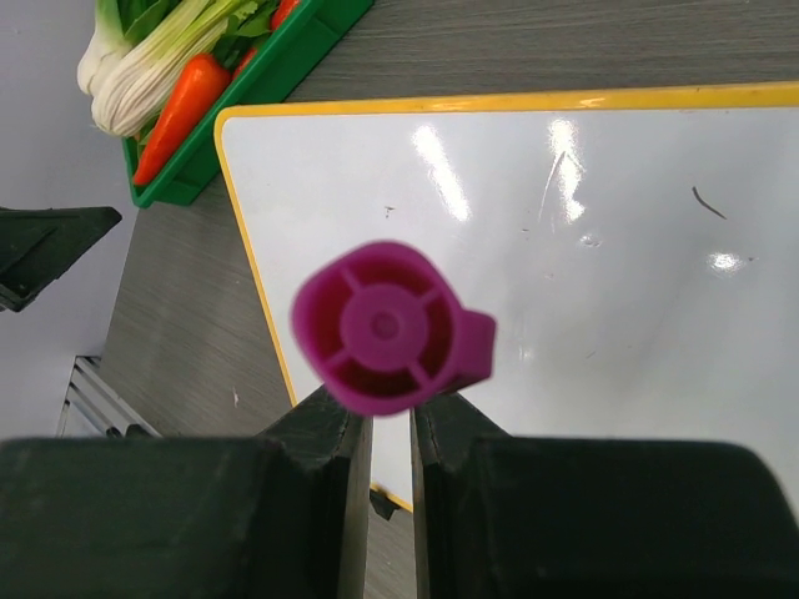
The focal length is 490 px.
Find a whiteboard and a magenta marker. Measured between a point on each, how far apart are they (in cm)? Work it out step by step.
Whiteboard: pixel (626, 240), depth ~ 16.7 cm
Magenta marker: pixel (383, 330), depth ~ 6.4 cm
Gap across the image ~ 8.3 cm
Depth gap = 16.7 - 6.4 = 10.3 cm
Total distance = sqrt(gap across the image**2 + depth gap**2) = sqrt(8.3**2 + 10.3**2) = 13.2 cm
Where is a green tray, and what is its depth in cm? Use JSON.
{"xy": [317, 24], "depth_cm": 45.2}
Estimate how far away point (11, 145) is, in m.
0.609
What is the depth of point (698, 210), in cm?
14.9
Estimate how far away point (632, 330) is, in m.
0.179
